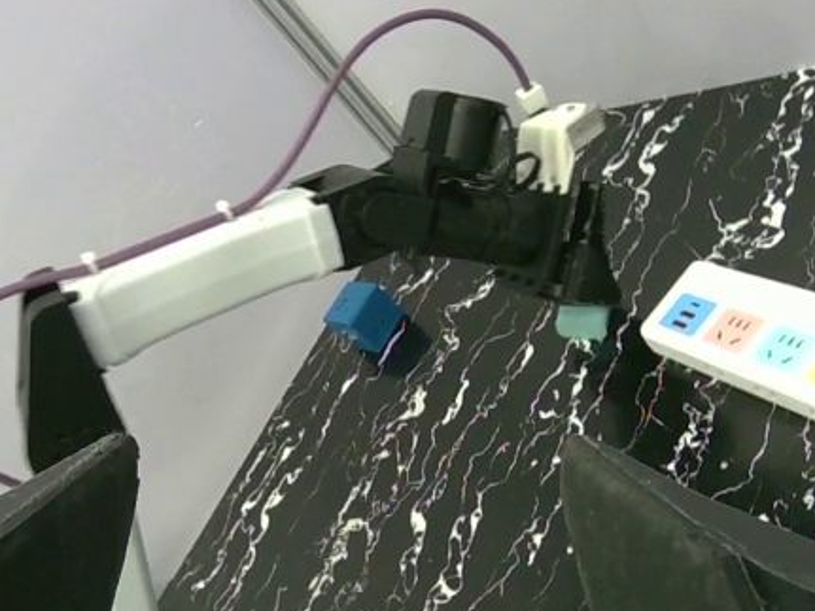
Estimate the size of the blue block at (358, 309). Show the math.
Physical span ~ 7.8 cm
Endpoints: (338, 295), (392, 334)
Span in pixels = sqrt((392 - 338)**2 + (334 - 295)**2) = 67 px
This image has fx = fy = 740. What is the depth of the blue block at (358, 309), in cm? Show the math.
Depth = focal length * physical span / span in pixels = 740 * 7.8 / 67 = 86.1 cm
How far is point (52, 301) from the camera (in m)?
0.434
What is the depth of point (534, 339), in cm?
71.6
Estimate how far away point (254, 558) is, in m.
0.803
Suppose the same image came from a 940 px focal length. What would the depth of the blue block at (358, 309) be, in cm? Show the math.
Depth = focal length * physical span / span in pixels = 940 * 7.8 / 67 = 109.4 cm
